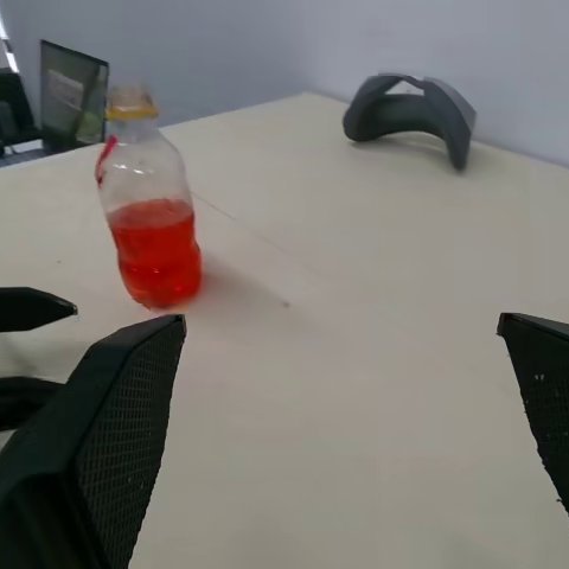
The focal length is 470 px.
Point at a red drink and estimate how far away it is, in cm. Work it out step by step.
Pixel: (153, 231)
Edge pixels: (119, 262), (196, 243)
Apparent size = sqrt((196 - 119)^2 + (262 - 243)^2) = 79 px
Real size ≈ 5.7 cm
Distance = focal length * real size / apparent size = 470 * 5.7 / 79 = 33.9 cm
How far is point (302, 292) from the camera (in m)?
0.38
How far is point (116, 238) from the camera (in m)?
0.33
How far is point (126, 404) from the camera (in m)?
0.07
